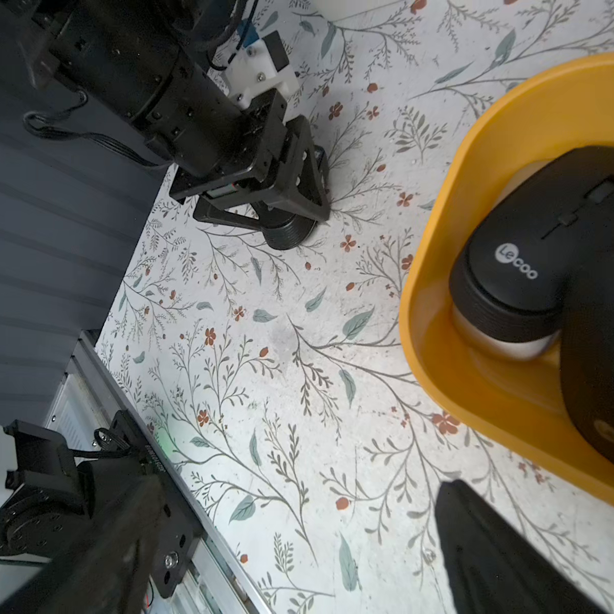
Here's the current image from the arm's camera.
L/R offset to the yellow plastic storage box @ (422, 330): 64 mm to the right
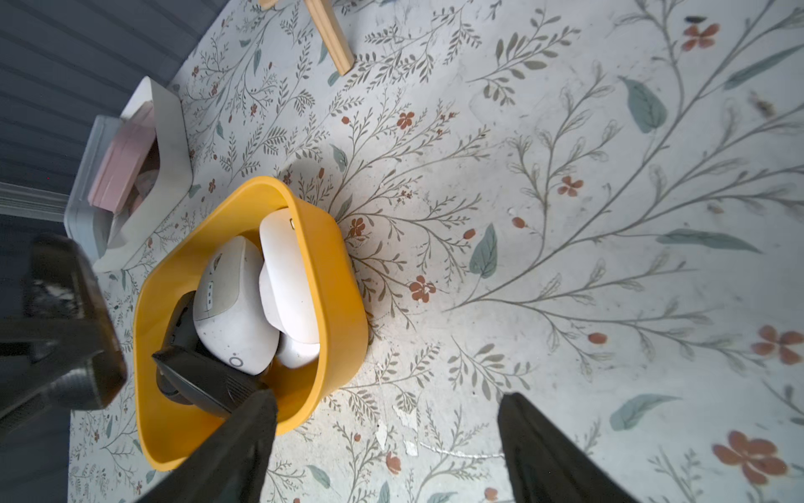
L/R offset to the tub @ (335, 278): 39 mm to the left
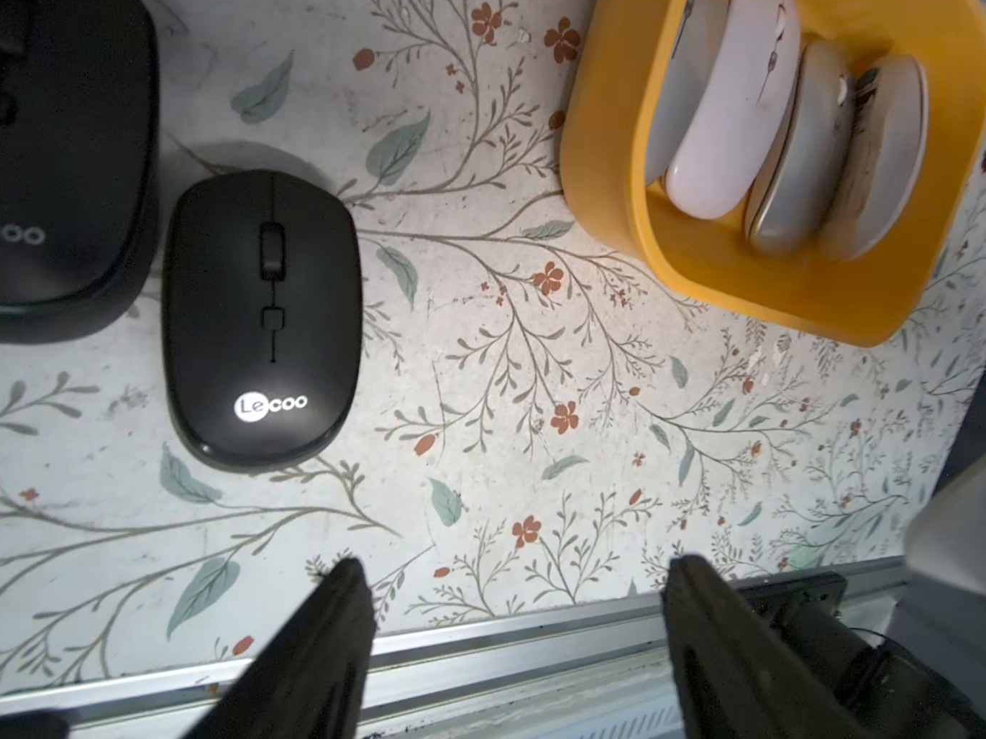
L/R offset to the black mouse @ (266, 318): 74 mm to the left
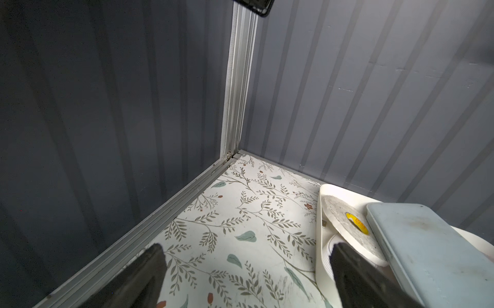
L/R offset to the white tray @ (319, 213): 117 mm to the right
